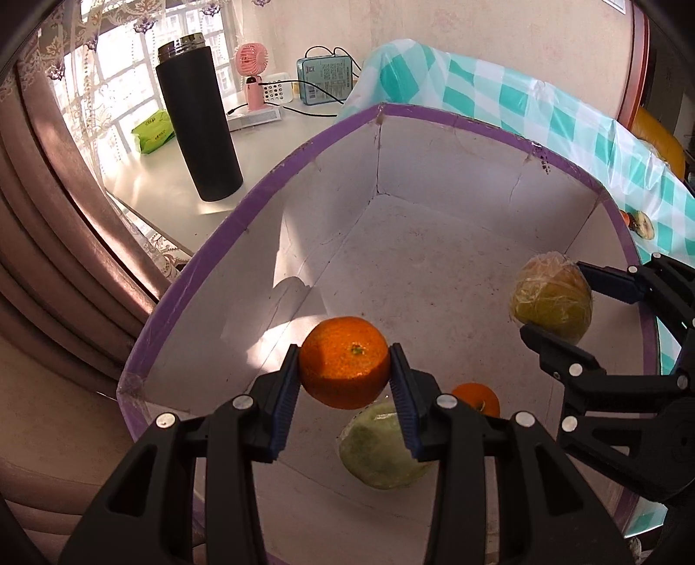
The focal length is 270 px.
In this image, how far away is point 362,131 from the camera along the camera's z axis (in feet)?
0.700

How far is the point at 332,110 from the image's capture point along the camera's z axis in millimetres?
490

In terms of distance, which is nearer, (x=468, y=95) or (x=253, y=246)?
(x=253, y=246)

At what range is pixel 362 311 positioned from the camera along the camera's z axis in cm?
22.8

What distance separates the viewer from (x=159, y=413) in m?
0.102

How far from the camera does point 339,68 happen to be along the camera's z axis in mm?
475

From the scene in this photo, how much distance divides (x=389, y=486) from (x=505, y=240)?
0.879 ft

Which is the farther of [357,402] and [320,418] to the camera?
[320,418]

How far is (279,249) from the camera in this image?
186 mm

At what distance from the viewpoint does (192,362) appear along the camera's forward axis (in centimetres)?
13.0

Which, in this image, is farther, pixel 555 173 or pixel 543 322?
pixel 555 173

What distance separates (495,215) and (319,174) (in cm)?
19.8

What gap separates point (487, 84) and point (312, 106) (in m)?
0.388

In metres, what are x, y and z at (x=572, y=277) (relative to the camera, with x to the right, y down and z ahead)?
(0.131, -0.005, 0.114)

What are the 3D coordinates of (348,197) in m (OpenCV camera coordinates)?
(0.002, -0.084, 0.248)

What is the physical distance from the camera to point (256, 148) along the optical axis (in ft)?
1.282

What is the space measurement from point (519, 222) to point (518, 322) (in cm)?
16.7

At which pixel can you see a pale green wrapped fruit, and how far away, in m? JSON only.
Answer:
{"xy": [379, 448], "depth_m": 0.140}

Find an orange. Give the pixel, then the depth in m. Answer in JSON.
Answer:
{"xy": [344, 362], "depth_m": 0.102}
